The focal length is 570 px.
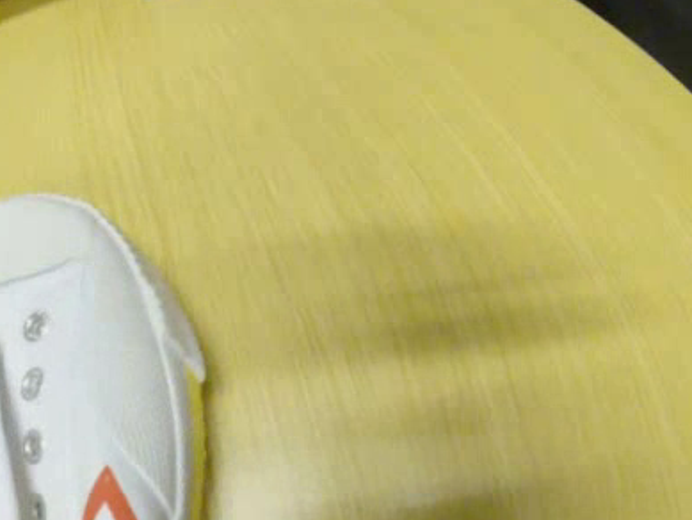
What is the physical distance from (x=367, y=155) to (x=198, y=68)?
110 mm

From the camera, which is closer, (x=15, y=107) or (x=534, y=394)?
(x=534, y=394)

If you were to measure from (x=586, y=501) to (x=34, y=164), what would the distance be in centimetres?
28.7

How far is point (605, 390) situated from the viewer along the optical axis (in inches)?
7.73

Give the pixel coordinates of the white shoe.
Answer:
[52, 447]

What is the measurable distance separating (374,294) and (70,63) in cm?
23.7

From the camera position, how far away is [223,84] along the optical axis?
278 millimetres

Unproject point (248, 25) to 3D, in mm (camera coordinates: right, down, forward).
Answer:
(-42, -161, 311)

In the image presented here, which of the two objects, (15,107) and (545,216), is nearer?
(545,216)

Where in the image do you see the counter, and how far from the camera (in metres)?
[497, 285], 0.217 metres

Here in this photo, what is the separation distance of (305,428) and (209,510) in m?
0.044

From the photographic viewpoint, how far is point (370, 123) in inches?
10.32

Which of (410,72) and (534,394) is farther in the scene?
(410,72)

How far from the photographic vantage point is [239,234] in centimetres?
22.4

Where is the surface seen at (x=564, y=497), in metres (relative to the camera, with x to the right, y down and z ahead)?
(0.083, 0.083, 0.174)

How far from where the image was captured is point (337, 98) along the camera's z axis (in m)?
0.272

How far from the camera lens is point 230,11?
0.321 metres

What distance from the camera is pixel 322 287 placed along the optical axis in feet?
0.696

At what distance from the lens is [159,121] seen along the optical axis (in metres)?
0.262
